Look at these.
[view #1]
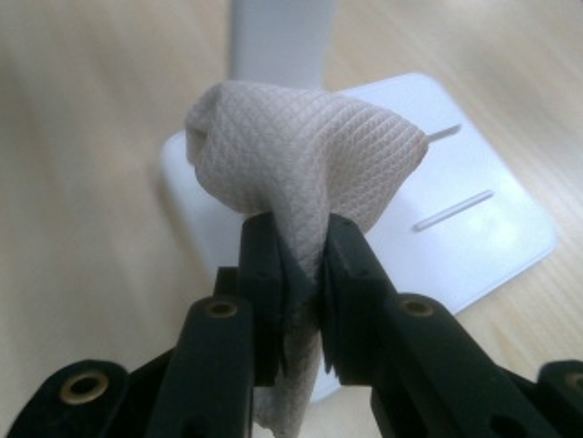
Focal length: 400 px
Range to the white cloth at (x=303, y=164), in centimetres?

8.7

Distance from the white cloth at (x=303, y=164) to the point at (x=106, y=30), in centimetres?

19.1

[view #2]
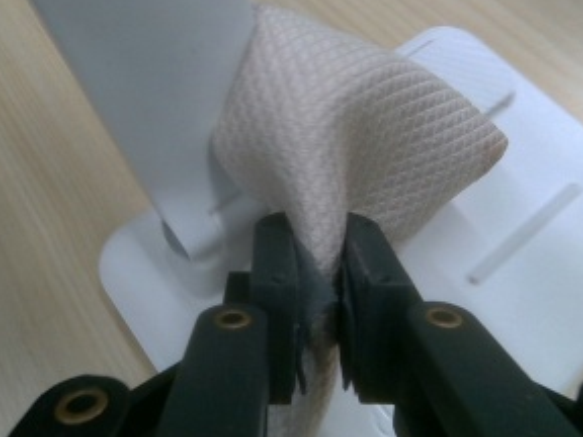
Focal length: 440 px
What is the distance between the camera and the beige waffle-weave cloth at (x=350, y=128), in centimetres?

9.0

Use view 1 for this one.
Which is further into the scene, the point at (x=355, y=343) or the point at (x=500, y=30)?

point at (x=500, y=30)

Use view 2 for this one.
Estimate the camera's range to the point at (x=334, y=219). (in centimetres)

8.8

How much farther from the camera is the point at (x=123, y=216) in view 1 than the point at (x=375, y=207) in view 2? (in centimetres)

5.4

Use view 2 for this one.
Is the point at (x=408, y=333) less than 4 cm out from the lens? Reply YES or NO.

NO.

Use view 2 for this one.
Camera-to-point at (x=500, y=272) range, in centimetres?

14.3

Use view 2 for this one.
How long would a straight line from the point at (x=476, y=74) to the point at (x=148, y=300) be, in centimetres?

14.3

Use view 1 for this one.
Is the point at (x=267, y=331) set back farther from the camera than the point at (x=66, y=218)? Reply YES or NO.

NO.

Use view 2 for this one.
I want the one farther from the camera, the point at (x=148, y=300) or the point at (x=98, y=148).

point at (x=98, y=148)

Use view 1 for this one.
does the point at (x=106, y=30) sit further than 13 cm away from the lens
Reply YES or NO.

YES.

